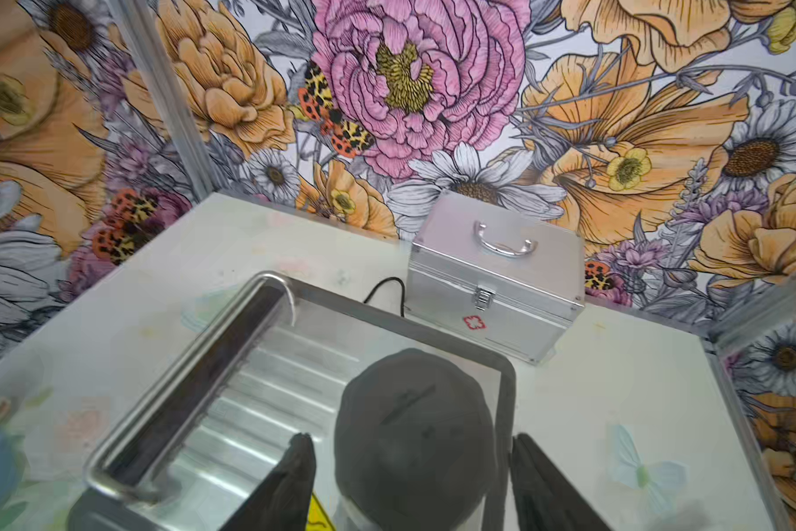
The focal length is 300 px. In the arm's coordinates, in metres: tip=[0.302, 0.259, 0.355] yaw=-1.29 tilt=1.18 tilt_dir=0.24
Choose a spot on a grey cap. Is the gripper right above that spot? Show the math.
Grey cap: pixel (414, 447)
Spot straight below the gripper: (407, 468)
Error right in the picture ≈ 0.002 m
Error up in the picture ≈ 0.007 m
Picture right, in the arm's axes = (cos(yaw), sin(yaw)) = (cos(-1.29), sin(-1.29)) = (0.277, -0.961)
Picture up, in the arm's axes = (-sin(yaw), cos(yaw)) = (0.961, 0.277)
Move = error right × picture right + error up × picture up = 0.002 × (0.277, -0.961) + 0.007 × (0.961, 0.277) = (0.007, 0.000) m
Goal = tip + move = (0.302, 0.259) + (0.007, 0.000) = (0.309, 0.259) m
Length of the move = √(0.007² + 0.000²) = 0.007 m
Lined up (within 0.02 m)? 0.007 < 0.02, so yes
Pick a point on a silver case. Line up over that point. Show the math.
Silver case: pixel (534, 284)
Spot straight below the gripper: (407, 468)
Error right in the picture ≈ 0.191 m
Error up in the picture ≈ 0.248 m
Picture right, in the arm's axes = (cos(yaw), sin(yaw)) = (cos(-1.29), sin(-1.29)) = (0.277, -0.961)
Picture up, in the arm's axes = (-sin(yaw), cos(yaw)) = (0.961, 0.277)
Move = error right × picture right + error up × picture up = 0.191 × (0.277, -0.961) + 0.248 × (0.961, 0.277) = (0.291, -0.115) m
Goal = tip + move = (0.302, 0.259) + (0.291, -0.115) = (0.593, 0.144) m
Length of the move = √(0.291² + (-0.115)²) = 0.313 m
Lined up before the move (within 0.02 m)? 0.313 ≥ 0.02, so no
